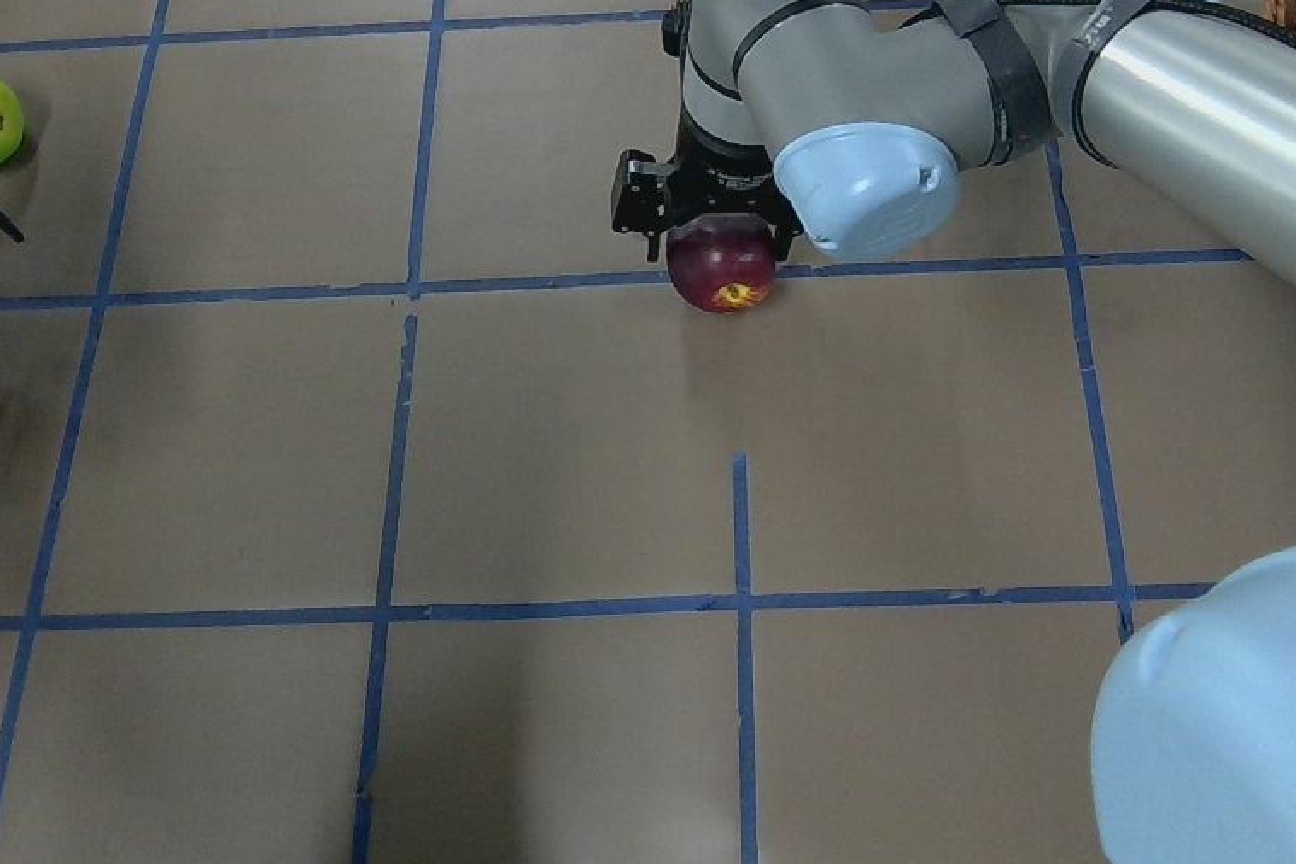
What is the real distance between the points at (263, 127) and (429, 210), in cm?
16.3
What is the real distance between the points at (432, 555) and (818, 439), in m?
0.275
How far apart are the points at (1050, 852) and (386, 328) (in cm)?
56.6
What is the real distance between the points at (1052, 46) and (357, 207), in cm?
57.7
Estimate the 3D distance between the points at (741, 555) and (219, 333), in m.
0.424
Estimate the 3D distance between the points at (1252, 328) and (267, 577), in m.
0.704
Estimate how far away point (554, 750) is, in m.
0.752
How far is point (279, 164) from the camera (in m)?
0.945
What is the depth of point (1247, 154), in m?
0.430
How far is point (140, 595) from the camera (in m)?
0.806
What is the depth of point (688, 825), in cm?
72.7
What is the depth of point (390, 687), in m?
0.773
